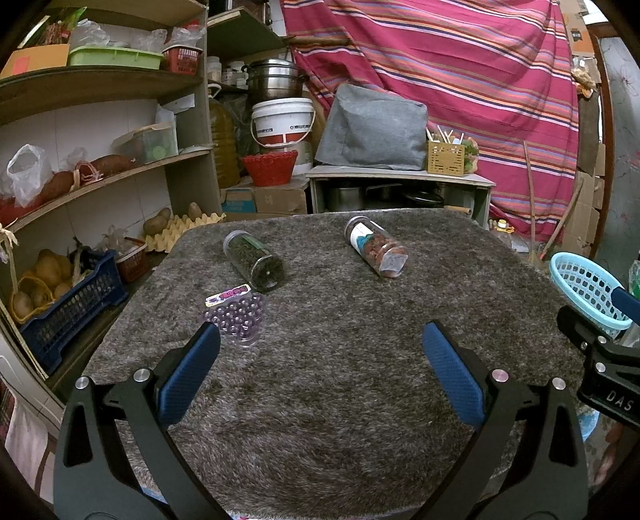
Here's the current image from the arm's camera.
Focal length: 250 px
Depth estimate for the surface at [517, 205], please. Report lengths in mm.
about 1124 mm
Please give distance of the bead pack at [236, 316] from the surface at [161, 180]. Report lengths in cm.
about 88.0 cm
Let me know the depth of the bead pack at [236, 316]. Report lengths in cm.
about 28.2 cm
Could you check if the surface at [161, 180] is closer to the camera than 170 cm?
yes
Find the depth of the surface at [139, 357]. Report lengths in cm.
about 21.9 cm
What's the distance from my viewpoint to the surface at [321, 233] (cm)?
about 50.6 cm
